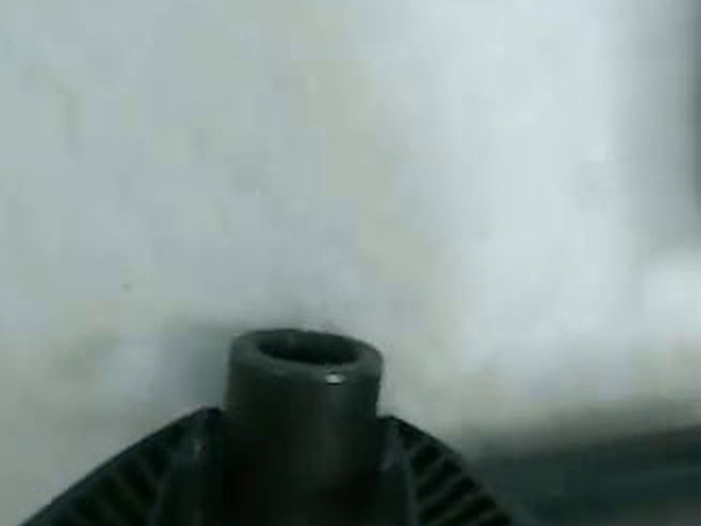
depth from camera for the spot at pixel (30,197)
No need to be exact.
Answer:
Roughly 5 in from the viewpoint.
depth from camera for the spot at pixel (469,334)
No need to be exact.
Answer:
Roughly 5 in from the viewpoint.
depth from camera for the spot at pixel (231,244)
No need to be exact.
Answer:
Roughly 5 in from the viewpoint.
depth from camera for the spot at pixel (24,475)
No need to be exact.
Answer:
Roughly 5 in from the viewpoint.
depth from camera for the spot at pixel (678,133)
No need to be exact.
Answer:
Roughly 5 in from the viewpoint.
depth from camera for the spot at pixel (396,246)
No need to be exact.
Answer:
Roughly 5 in from the viewpoint.
